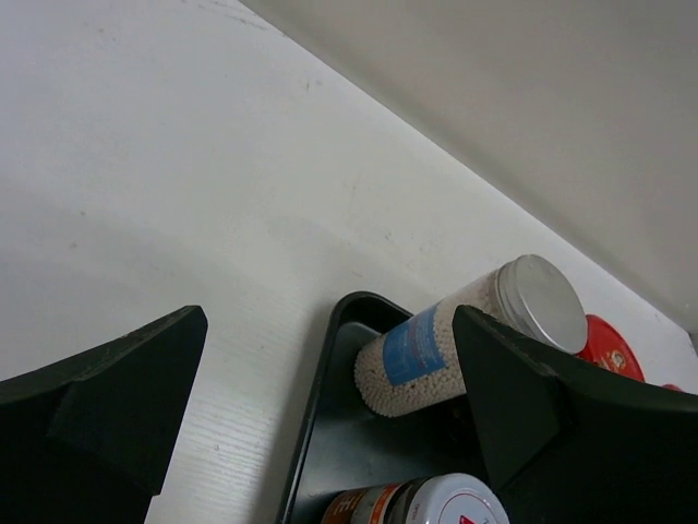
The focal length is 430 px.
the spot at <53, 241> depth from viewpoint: 24.4 cm
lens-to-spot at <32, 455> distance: 6.8 cm
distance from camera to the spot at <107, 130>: 29.8 cm
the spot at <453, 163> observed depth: 56.8 cm
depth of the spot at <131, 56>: 34.4 cm
